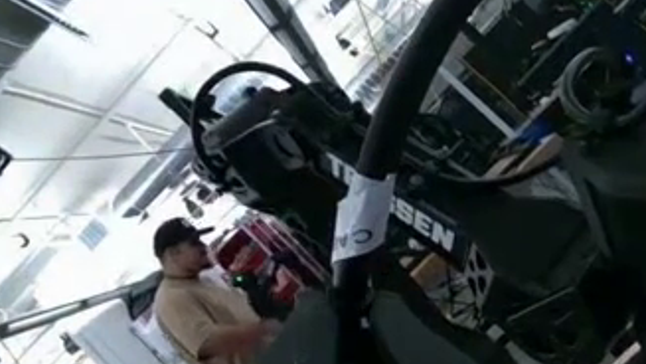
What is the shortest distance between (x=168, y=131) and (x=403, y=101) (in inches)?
192.21

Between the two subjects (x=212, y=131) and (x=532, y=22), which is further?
(x=532, y=22)

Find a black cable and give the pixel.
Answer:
(413, 66)

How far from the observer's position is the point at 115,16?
3.561 metres

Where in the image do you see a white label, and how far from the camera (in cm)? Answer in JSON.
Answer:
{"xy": [352, 226], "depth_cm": 10.0}

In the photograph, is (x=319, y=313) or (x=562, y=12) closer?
(x=319, y=313)

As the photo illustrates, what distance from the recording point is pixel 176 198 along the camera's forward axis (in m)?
5.016

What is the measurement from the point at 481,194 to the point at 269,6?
3.492m

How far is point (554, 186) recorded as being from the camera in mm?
345

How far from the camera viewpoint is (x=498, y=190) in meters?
0.354

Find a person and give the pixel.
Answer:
(188, 305)

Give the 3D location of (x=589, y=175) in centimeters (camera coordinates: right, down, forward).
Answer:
(10.2, -0.2, 25.1)

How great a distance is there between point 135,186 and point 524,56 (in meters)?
2.997

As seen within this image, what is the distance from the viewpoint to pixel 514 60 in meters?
3.743

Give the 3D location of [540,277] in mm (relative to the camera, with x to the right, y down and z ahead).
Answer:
(105, 46, 313)

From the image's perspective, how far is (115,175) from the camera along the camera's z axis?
4.872 meters

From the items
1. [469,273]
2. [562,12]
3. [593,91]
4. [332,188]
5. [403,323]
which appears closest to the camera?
[403,323]

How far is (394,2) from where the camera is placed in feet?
16.360

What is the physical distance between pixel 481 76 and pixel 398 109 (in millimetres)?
3815

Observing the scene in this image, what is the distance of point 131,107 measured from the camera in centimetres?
455.6
